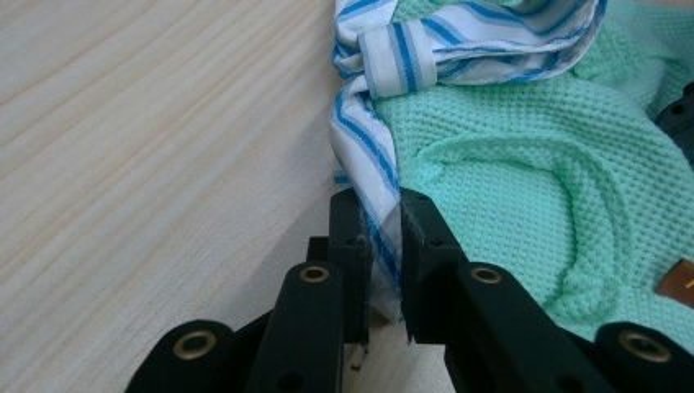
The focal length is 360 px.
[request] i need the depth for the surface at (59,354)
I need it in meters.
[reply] about 0.097 m
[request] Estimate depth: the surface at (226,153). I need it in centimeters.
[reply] about 12.4 cm
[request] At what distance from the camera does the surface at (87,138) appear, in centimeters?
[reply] about 12.2 cm
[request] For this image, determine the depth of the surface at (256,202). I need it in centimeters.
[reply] about 11.7 cm
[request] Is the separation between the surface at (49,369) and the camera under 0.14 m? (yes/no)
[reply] yes
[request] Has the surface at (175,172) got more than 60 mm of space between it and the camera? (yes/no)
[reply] yes
